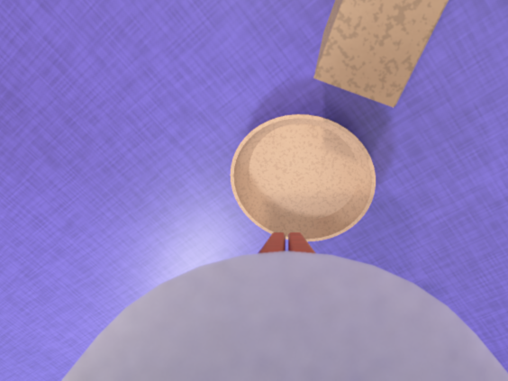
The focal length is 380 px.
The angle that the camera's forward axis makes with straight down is 33°.
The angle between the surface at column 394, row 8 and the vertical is 90°.
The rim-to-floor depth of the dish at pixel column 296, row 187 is 1 cm.
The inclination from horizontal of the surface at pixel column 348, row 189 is 0°.
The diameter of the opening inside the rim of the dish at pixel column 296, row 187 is 7 cm.
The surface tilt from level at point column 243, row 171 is 52°.
